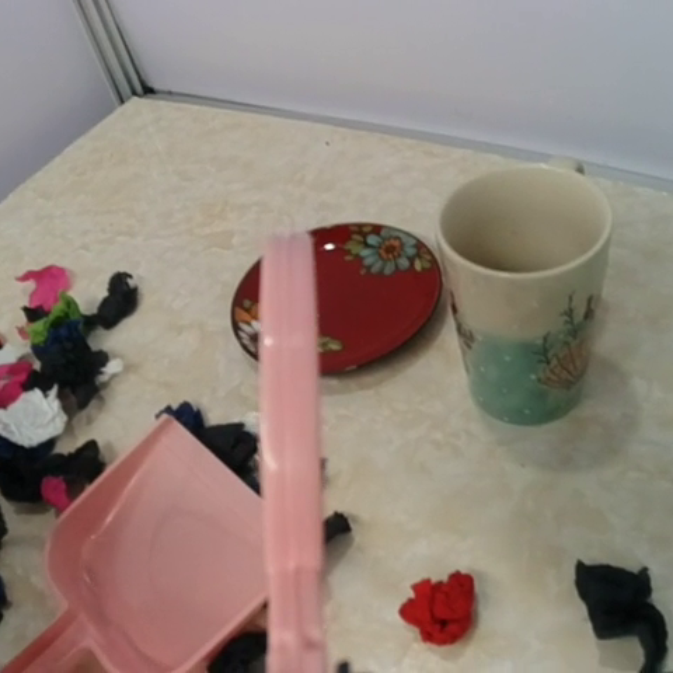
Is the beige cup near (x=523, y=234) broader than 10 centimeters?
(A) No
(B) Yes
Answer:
(A) No
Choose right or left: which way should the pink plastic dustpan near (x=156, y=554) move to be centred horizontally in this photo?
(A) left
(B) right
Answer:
(B) right
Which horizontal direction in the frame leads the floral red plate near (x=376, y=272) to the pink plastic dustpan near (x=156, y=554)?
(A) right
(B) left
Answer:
(B) left
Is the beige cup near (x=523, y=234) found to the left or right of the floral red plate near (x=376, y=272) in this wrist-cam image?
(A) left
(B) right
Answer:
(B) right
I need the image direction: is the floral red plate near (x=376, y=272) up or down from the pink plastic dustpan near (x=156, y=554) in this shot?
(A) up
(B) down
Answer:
(A) up
